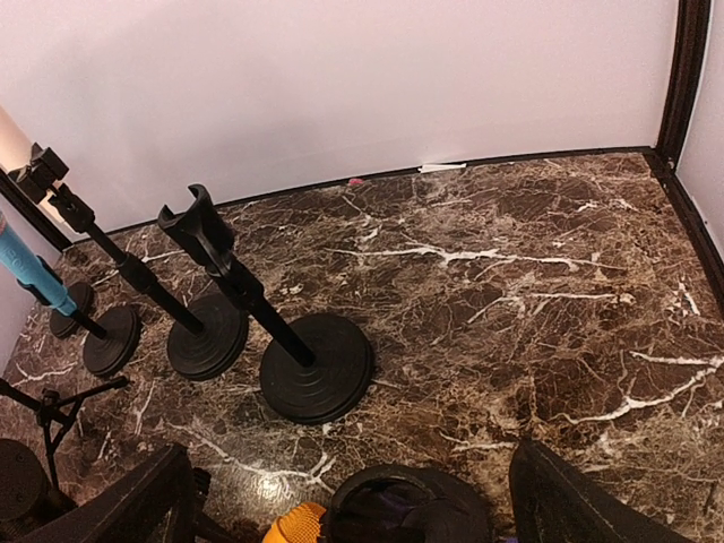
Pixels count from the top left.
<question>For alignment with the stand @ (x=318, y=362), would you move the gripper left or right?</question>
<answer>left</answer>
<question>The stand @ (x=318, y=362): how far in front of the fingers, along the direction the hand points? Answer in centimetres.</question>
<answer>21.5</answer>
